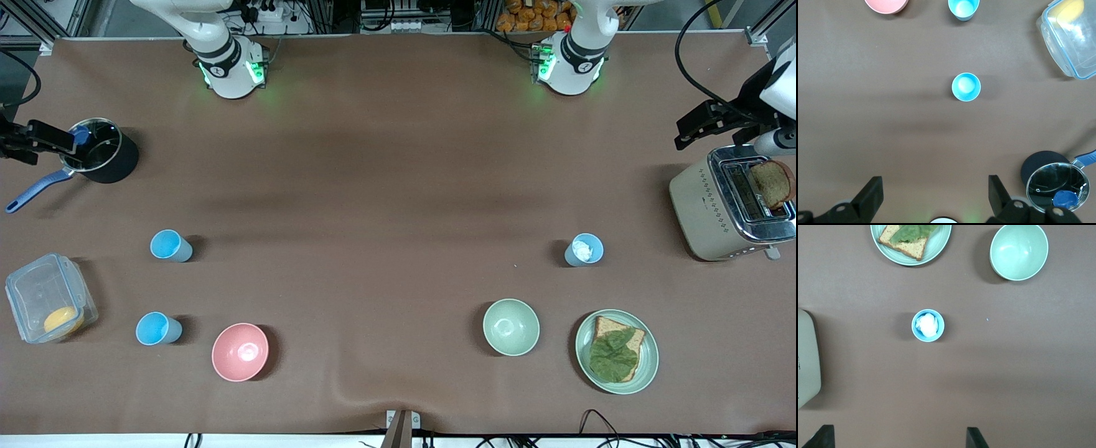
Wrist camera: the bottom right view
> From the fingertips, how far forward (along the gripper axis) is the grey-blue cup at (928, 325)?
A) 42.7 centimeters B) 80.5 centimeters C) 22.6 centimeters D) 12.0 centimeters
A) 42.7 centimeters
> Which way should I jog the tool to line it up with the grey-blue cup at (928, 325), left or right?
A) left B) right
B) right
